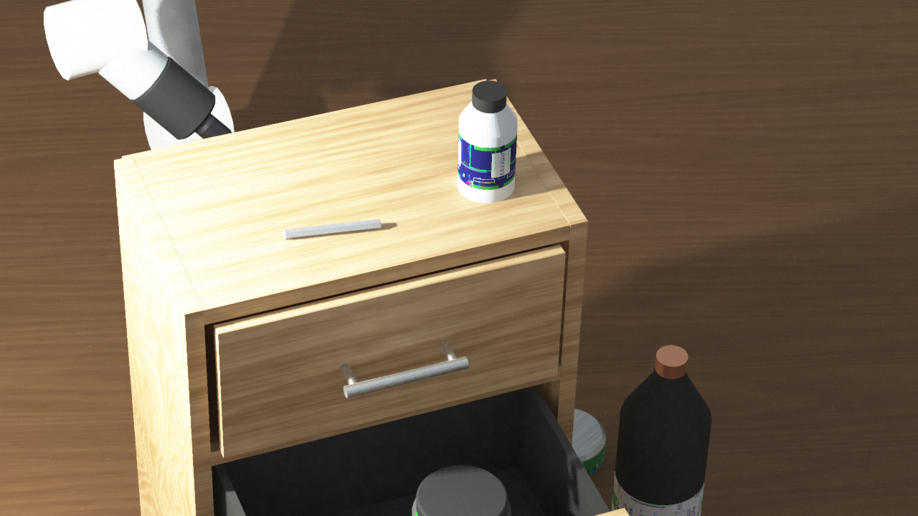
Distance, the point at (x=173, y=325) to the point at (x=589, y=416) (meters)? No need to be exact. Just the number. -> 0.7
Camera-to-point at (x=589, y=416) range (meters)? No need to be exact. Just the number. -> 2.9
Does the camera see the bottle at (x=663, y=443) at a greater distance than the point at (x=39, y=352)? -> No.
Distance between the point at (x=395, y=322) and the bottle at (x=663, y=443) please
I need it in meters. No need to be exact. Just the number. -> 0.4
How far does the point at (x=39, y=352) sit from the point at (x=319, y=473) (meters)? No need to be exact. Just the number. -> 0.6
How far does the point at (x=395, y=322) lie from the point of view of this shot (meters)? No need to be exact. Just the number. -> 2.3
